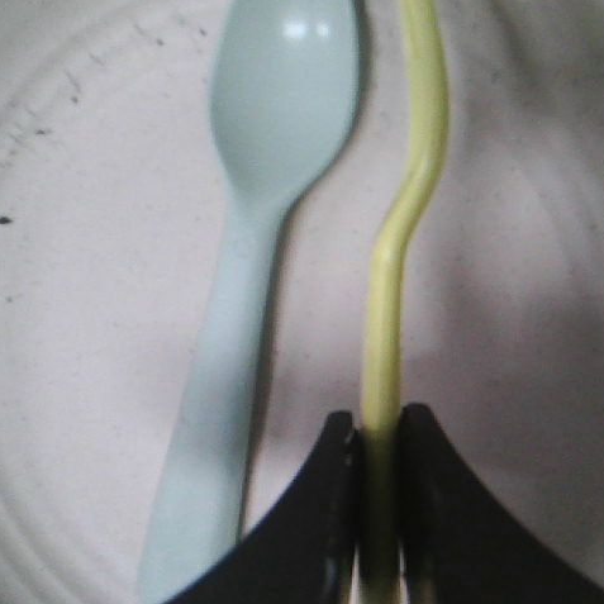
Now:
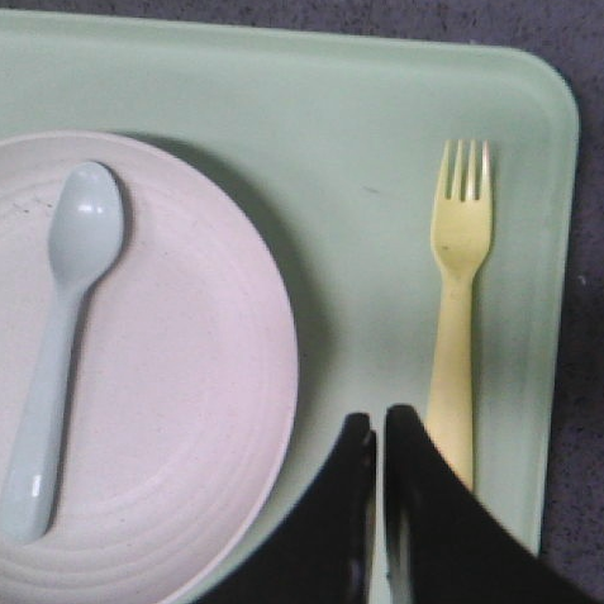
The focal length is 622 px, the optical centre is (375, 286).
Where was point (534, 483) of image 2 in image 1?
out of view
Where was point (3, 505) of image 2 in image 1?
[147, 575]
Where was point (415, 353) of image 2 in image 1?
out of view
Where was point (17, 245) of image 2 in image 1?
[145, 109]
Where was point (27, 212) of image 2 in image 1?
[161, 43]
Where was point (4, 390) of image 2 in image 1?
[137, 373]
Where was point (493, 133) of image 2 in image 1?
out of view
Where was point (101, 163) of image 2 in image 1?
out of view
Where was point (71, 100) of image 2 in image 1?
out of view
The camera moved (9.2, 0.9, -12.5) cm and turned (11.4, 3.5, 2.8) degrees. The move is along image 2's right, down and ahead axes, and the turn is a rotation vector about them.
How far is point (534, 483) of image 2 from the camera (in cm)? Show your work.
In image 1: out of view, so can't triangulate
Estimated depth ≈ 24.1 cm
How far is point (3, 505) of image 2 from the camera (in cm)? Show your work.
In image 1: (147, 575)
Lens distortion: small
With the camera's turn undone = (147, 575) rotated by (-11.4, -3.5, -2.8) degrees = (90, 768)
Disparity in y = 768 - 505 = 263 px
Pixels from centre = 768 - 286 = 482 px
Depth = (focal length * move down - pixels from centre * move ahead) / disparity = (622 * 0.9 - 482 * (-12.5)) / 263 = (559.8 - (-6025)) / 263 = 6584.8 / 263 = 25.0 cm
